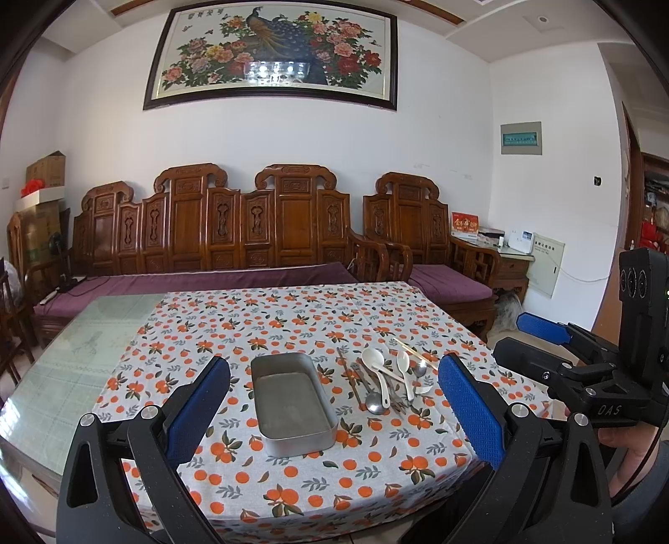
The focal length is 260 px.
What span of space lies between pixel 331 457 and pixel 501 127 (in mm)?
2612

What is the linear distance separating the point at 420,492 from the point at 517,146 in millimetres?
2401

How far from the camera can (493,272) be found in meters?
1.41

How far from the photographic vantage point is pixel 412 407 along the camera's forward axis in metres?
0.44

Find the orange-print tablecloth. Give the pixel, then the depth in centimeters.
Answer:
(292, 317), 76.3 centimeters

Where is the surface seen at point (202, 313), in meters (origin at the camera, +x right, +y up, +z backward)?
(-0.418, -0.092, -0.736)

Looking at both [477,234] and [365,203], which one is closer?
[365,203]

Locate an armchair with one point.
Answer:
(426,250)

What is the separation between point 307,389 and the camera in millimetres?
483

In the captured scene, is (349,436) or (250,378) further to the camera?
(250,378)

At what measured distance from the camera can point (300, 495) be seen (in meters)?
0.27

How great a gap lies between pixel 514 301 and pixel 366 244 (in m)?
1.35

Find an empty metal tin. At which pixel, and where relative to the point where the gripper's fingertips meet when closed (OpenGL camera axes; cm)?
(292, 401), offset (-7.8, -18.6, -31.5)

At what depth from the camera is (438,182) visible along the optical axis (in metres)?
1.80

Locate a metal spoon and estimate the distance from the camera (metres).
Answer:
(375,402), 0.449 metres

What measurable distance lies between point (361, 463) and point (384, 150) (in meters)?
1.82

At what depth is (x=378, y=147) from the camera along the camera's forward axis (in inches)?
63.79

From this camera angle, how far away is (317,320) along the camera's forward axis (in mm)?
752

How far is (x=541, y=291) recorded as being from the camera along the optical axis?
1500 mm

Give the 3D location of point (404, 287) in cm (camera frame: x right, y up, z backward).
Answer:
(29.4, -1.3, -105.1)

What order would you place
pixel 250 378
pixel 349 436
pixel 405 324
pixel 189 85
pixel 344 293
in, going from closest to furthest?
pixel 349 436, pixel 250 378, pixel 405 324, pixel 344 293, pixel 189 85

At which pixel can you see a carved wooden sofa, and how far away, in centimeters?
(234, 234), 149.1 centimeters
